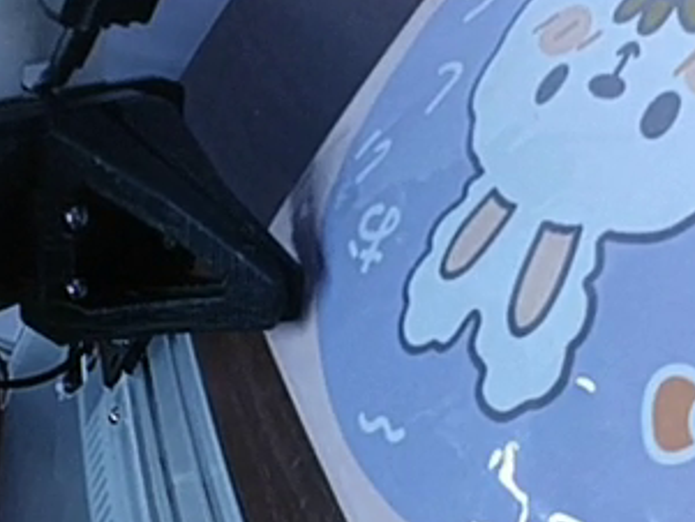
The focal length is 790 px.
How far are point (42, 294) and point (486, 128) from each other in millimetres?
133

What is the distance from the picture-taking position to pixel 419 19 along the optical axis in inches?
8.44

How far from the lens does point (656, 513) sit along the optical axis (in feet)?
0.32

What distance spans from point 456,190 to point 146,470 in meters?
0.29

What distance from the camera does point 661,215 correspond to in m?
0.12

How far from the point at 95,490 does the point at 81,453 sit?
4.6cm

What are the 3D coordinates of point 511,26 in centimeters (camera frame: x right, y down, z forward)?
(3.7, -5.4, 17.3)

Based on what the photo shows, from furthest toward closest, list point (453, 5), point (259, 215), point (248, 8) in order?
1. point (248, 8)
2. point (259, 215)
3. point (453, 5)

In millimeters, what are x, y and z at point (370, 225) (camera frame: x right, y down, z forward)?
(5, -8, 183)

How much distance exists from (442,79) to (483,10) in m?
0.02

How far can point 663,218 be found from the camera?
4.54 inches

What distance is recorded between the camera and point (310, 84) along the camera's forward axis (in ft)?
1.34

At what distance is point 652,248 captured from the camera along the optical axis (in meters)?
0.12

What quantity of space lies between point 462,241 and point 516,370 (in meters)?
0.03

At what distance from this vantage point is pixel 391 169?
186mm

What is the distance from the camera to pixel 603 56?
141mm

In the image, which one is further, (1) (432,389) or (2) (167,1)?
(2) (167,1)

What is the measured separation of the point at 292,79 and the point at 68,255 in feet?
0.81

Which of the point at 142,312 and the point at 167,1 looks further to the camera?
the point at 167,1

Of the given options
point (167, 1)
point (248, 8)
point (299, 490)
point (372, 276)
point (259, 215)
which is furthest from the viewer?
point (167, 1)

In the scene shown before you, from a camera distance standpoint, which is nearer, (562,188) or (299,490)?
(562,188)

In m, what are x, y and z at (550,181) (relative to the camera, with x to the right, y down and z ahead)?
(0.037, -0.015, 0.139)

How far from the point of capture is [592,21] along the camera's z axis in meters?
0.15
